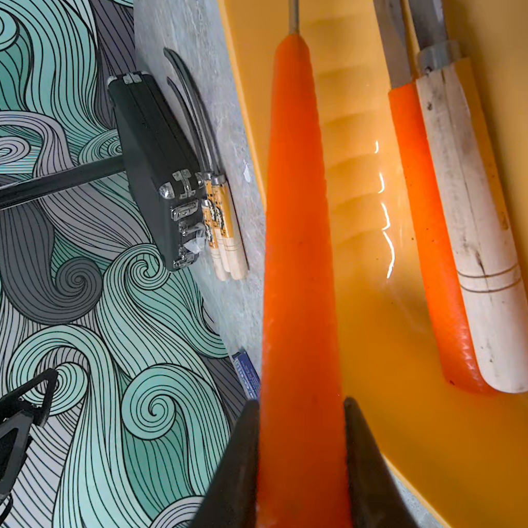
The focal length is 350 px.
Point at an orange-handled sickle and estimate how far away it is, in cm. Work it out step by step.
Location: (447, 310)
Edge pixels: (393, 89), (471, 391)
Size in the image = √((471 - 393)² + (391 - 89)²) = 312 px
True size ≈ 13.8 cm
Distance from the camera = focal length · true size / size in the image = 350 · 13.8 / 312 = 15.5 cm
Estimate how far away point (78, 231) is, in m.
0.802
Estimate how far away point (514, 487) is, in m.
0.143
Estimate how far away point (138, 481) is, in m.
0.764
